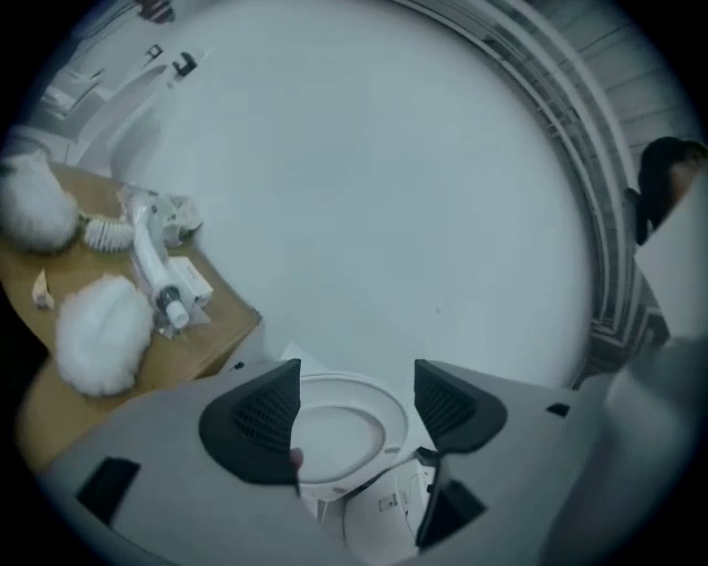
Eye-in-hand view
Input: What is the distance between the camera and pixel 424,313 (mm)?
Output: 500 mm
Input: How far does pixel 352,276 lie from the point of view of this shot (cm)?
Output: 45.6 cm
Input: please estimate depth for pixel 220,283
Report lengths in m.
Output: 0.386 m
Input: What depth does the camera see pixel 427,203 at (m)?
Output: 0.454 m
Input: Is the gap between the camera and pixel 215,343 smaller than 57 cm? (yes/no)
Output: yes
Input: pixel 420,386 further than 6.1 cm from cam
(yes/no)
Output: yes
